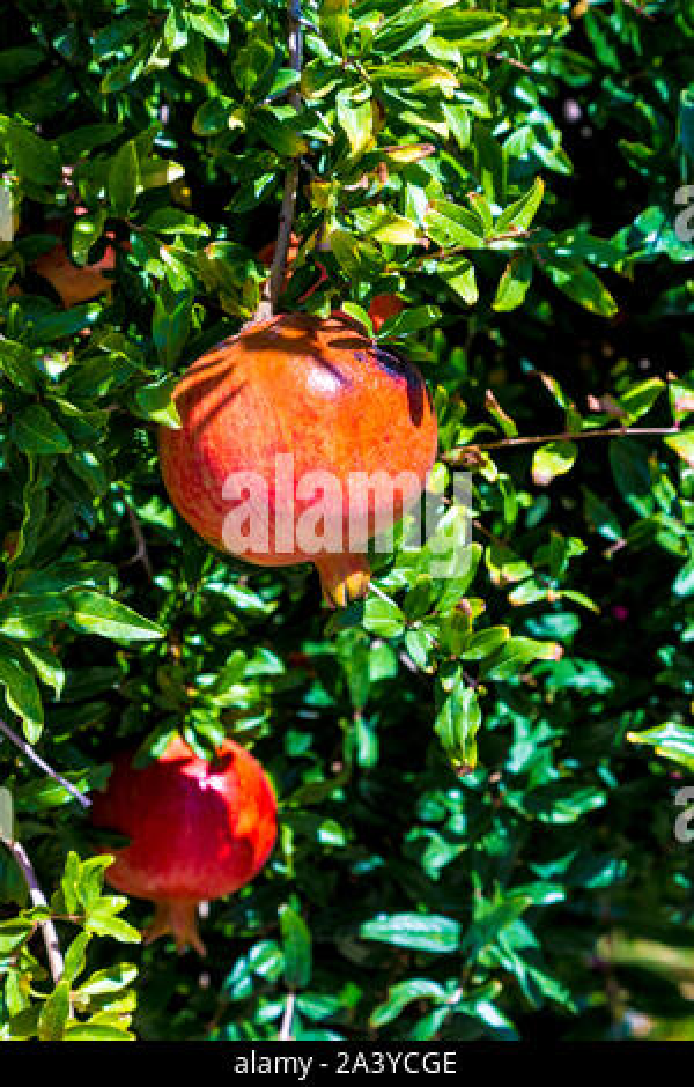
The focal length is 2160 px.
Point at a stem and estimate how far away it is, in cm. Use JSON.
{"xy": [565, 438], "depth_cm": 80.0}
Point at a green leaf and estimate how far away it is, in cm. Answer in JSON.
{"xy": [415, 933], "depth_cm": 87.5}
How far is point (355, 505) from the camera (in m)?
0.657
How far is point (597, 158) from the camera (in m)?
0.920
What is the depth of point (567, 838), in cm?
90.6
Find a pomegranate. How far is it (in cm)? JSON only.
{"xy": [294, 438], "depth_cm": 64.5}
